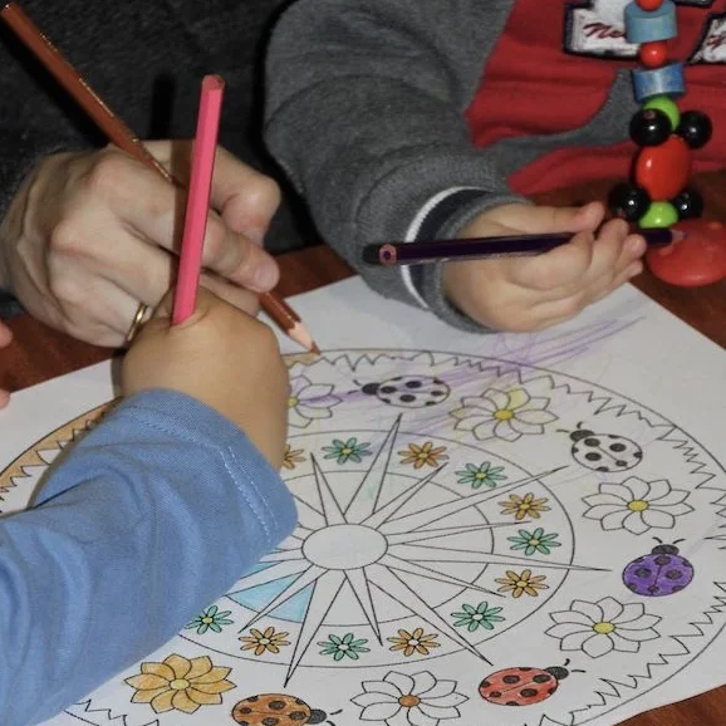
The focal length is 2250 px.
1. longest dimension the brown colored pencil at column 127, row 142
Measure in millimetres.
171 mm
2. How wide is the red bead at column 663, row 168, so I know how far to open the claw? Measure in millimetres.
22 mm
3. What would you say the width of the purple colored pencil at column 489, row 246 is? Measure in millimetres.
6 mm
4. Is the brown colored pencil at column 127, row 142's width under 20 mm? (Y/N)
Y
5. What is the distance between the red bead at column 663, row 168 and the purple colored pencil at column 489, row 246, measured point to point? Measure in millimetres.
116 mm
